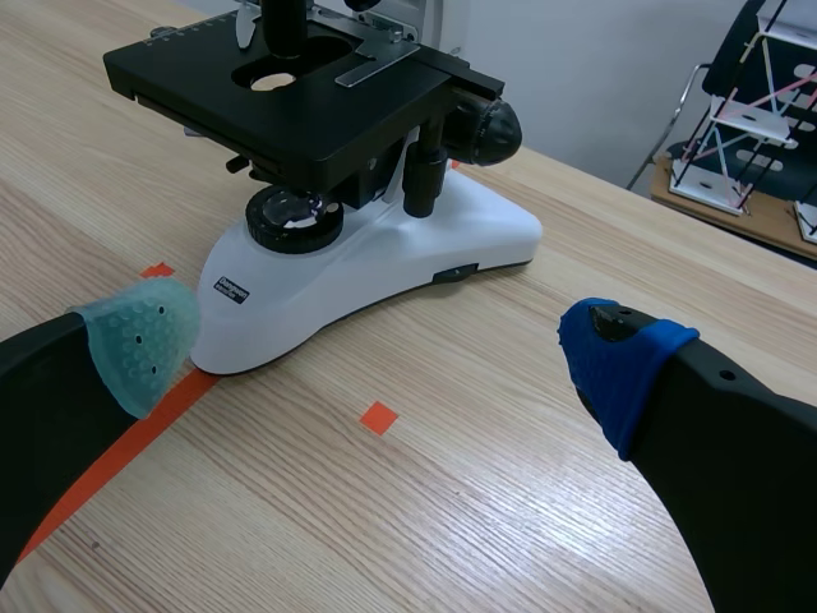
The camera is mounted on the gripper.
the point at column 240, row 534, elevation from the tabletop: 0.0 inches
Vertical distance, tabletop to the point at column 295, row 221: 3.4 inches
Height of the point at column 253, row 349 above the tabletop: 1.2 inches
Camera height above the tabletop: 12.2 inches
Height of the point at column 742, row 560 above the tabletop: 9.3 inches
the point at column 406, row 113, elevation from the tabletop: 7.1 inches
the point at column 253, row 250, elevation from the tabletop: 2.8 inches
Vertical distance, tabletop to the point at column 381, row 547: 0.0 inches
